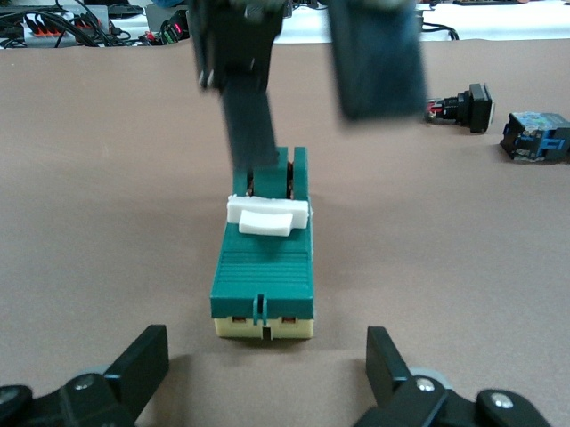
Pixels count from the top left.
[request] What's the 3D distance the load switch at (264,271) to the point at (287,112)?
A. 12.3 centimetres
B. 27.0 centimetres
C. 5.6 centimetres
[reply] B
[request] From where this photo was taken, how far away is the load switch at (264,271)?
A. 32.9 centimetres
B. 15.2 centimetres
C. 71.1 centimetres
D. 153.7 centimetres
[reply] B
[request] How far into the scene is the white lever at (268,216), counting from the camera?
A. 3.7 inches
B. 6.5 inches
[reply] B
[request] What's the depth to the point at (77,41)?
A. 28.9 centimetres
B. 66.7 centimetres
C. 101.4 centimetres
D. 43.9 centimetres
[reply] B
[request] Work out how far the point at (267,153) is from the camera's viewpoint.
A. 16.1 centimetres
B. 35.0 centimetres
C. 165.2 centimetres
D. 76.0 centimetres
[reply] A
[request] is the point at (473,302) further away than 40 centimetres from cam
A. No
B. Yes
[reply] A
